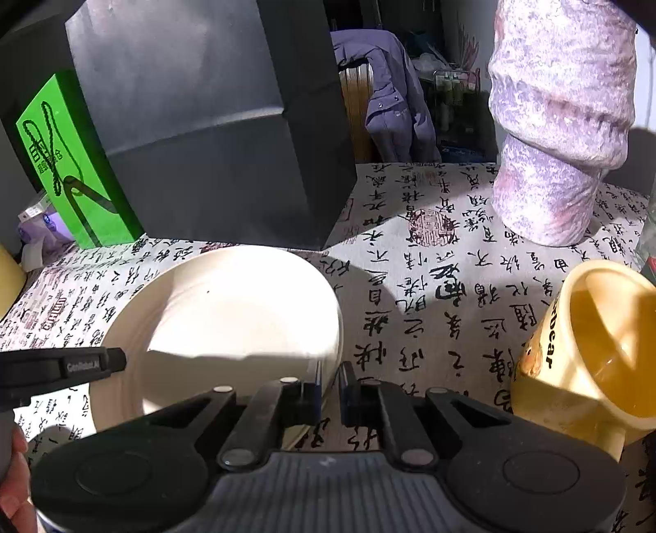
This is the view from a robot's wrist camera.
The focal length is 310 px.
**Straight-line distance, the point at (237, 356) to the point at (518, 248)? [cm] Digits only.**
25.4

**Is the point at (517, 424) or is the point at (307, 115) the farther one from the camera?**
point at (307, 115)

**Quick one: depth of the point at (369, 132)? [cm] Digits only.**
79.4

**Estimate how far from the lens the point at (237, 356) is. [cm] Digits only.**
18.9

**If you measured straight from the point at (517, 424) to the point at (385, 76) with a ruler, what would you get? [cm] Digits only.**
88.7

